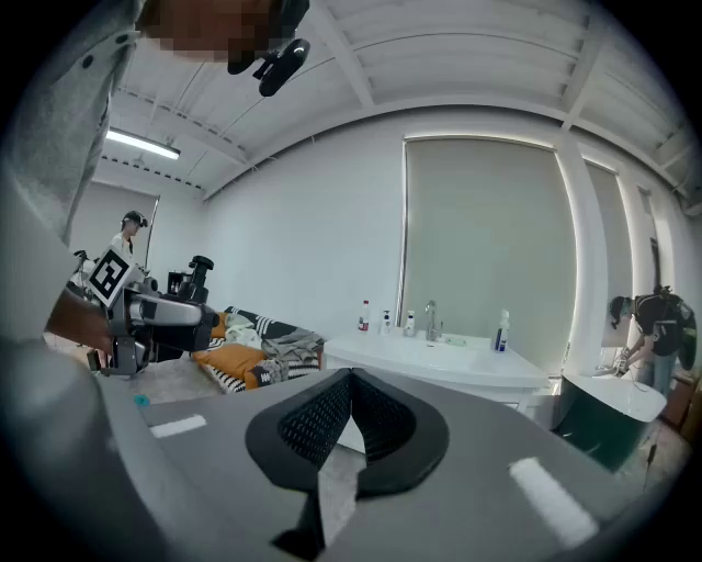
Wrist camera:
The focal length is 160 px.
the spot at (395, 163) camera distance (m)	1.16
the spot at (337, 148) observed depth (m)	1.38
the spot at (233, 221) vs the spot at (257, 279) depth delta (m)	0.33
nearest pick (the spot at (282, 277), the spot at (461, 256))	spot at (461, 256)
